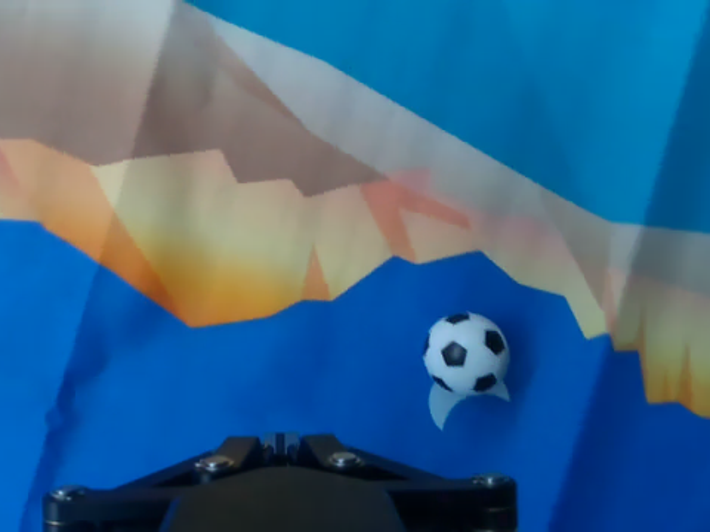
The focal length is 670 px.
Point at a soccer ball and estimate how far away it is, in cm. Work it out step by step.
Location: (468, 348)
Edge pixels: (423, 353), (508, 356)
Apparent size = √((508 − 423)² + (356 − 353)²) = 85 px
Physical size ≈ 3.4 cm
Distance from the camera = focal length × physical size / apparent size = 670 × 3.4 / 85 = 26.8 cm
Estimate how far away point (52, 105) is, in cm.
30.4
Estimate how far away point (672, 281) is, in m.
0.305
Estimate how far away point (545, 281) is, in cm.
30.6
